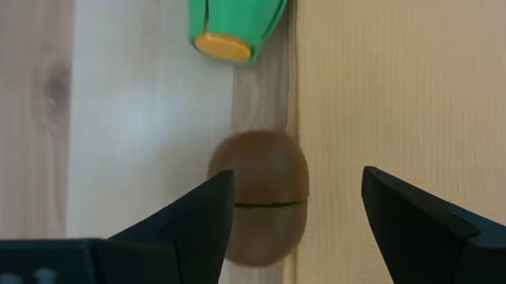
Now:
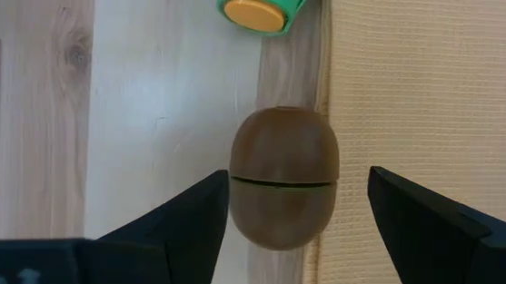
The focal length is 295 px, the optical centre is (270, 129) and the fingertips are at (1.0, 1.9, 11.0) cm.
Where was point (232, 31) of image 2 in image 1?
[205, 62]
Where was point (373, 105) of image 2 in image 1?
[339, 128]
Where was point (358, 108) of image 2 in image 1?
[325, 131]
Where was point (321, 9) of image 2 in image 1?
[287, 40]
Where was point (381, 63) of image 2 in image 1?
[344, 91]
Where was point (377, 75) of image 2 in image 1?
[341, 101]
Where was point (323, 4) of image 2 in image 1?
[289, 37]
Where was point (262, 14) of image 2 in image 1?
[230, 48]
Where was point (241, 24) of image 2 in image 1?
[212, 56]
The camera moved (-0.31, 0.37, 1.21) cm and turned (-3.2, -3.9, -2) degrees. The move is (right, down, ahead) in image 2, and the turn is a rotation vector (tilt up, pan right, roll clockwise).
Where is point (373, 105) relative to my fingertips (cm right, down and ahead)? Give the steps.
In image 1: (339, 128)
Lens distortion: small, but the shift is too small to rely on once the turn is undone
Estimated depth ≈ 15.5 cm
Right of the camera = (x − centre x) × depth / focal length = (373 − 270) × 15.5 / 295 = 5.4 cm
Down from the camera = (y − centre y) × depth / focal length = (105 − 129) × 15.5 / 295 = -1.3 cm
From the fingertips = (right, down, depth) − fingertips = (5.4, -1.3, 15.5) − (1.0, 1.9, 11.0) = (4.4, -3.2, 4.5) cm
Between the fingers? no
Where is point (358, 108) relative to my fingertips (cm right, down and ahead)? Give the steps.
In image 1: (325, 131)
Lens distortion: small
With the camera's turn undone = (325, 131) rotated by (3.2, 3.9, 2) degrees = (346, 117)
Parallax in x = 346 − 358 = -12 px
Pixels from centre = 346 − 270 = 76 px
Depth = (focal length × move right − pixels from centre × move ahead) / parallax = (295 × (-0.31) − 76 × 1.21) / (-12) = (-91.45 − 91.96) / (-12) = -183.41 / (-12) = 15.3 cm
Right of the camera = (x − centre x) × depth / focal length = (358 − 270) × 15.3 / 295 = 4.6 cm
Down from the camera = (y − centre y) × depth / focal length = (108 − 129) × 15.3 / 295 = -1.1 cm
From the fingertips = (right, down, depth) − fingertips = (4.6, -1.1, 15.3) − (1.0, 1.9, 11.0) = (3.6, -3.0, 4.3) cm
Between the fingers? no
